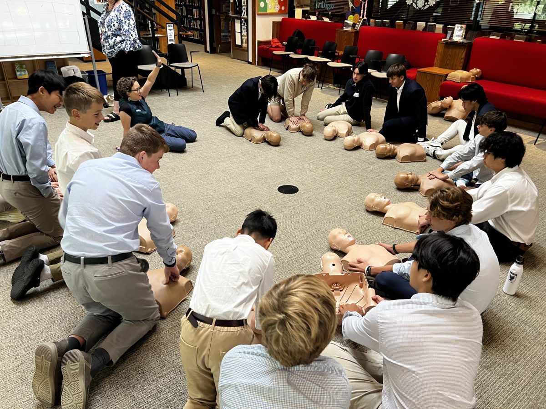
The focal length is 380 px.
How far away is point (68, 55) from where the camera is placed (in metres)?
5.25

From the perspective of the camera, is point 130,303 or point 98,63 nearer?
point 130,303

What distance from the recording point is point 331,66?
7062 millimetres

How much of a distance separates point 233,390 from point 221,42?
11.1m

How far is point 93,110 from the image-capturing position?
226 cm

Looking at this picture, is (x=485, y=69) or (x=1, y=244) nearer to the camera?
(x=1, y=244)

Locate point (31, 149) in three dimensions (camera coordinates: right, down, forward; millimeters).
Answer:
(-1477, -335, 2295)

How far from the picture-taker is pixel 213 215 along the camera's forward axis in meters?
3.12

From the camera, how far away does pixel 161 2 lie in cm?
683

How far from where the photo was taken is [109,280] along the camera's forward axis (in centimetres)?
167

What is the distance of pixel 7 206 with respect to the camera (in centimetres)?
281

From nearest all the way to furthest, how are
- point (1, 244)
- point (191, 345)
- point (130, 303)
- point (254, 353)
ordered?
point (254, 353)
point (191, 345)
point (130, 303)
point (1, 244)

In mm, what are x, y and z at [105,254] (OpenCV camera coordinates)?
(-740, 222, 1659)

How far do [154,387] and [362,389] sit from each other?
0.94m

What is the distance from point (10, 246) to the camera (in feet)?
8.14

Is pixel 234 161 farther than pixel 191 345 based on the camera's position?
Yes

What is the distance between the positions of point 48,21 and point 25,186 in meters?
3.70

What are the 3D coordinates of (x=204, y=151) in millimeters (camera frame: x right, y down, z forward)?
(-801, -625, 4395)

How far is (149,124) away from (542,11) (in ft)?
18.7

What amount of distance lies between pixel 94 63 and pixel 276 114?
2.88 m

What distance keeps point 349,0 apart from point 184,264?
743 cm

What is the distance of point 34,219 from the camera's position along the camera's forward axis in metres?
2.55

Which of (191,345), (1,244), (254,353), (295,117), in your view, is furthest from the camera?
(295,117)
